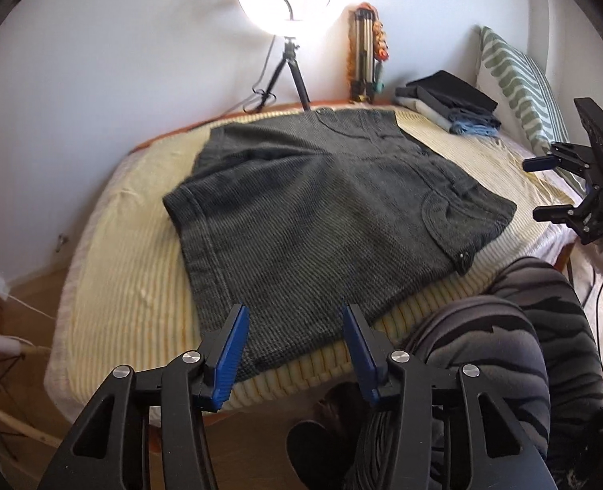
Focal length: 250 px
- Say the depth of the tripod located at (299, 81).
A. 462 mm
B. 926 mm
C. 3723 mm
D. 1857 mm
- A
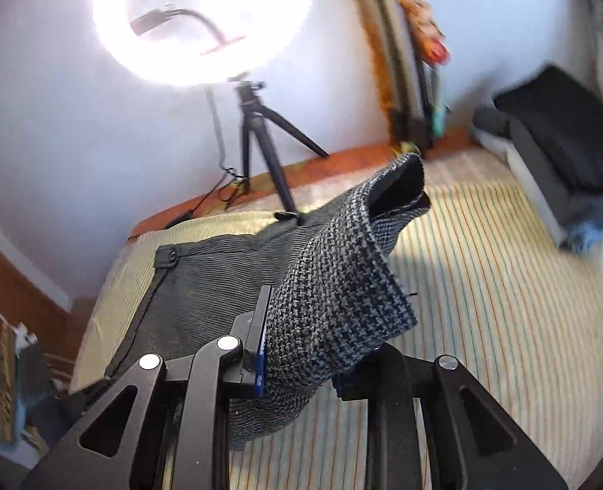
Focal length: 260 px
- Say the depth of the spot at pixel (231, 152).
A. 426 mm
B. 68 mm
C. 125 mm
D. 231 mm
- A
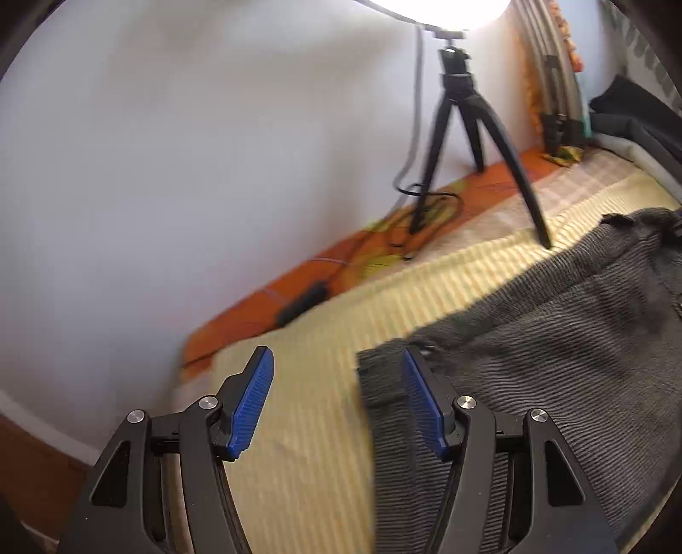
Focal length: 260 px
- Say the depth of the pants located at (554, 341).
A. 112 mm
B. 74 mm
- A
